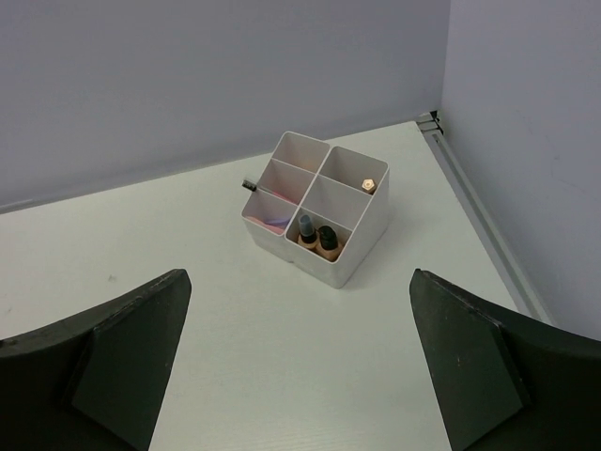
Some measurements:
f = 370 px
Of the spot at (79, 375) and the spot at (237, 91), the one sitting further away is the spot at (237, 91).
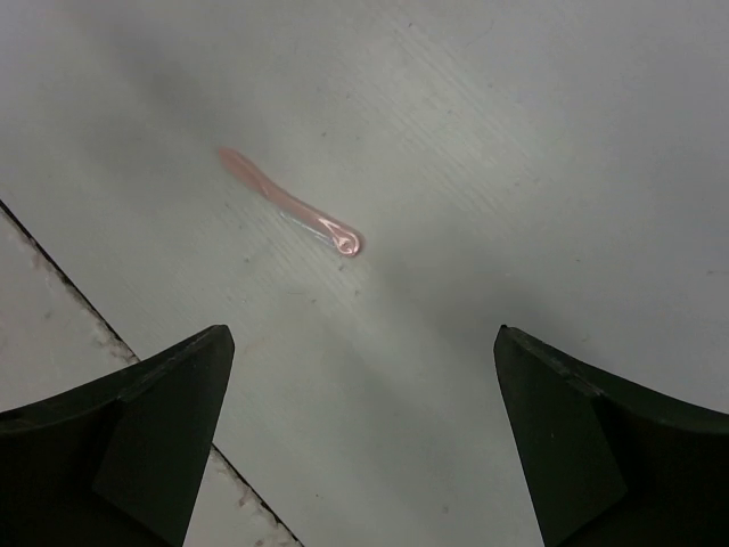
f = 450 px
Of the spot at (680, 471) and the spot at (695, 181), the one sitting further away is the spot at (695, 181).
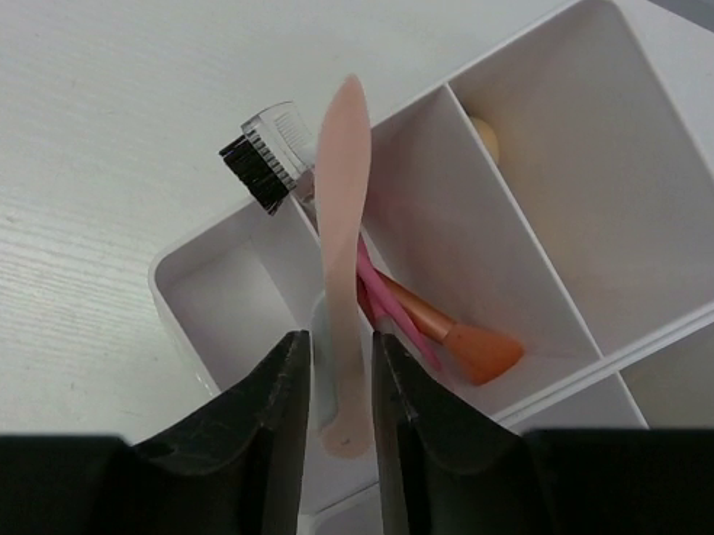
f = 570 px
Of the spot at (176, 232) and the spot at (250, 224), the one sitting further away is the spot at (176, 232).
